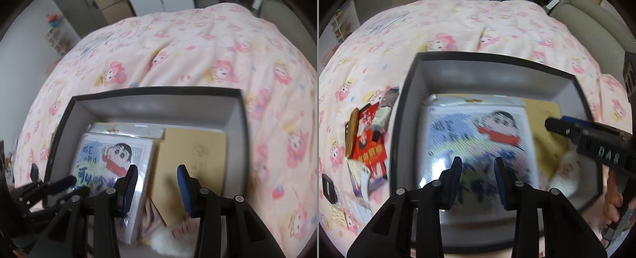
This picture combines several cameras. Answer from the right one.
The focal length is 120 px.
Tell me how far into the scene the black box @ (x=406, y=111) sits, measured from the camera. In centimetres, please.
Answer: 12.7 cm
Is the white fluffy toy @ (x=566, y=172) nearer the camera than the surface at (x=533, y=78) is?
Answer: yes
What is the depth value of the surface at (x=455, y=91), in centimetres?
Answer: 22.5 cm
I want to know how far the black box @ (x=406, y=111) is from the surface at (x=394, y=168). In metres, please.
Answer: 0.067 m
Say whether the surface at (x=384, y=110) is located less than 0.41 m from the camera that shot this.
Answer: yes
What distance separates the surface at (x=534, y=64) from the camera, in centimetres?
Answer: 16.0 cm
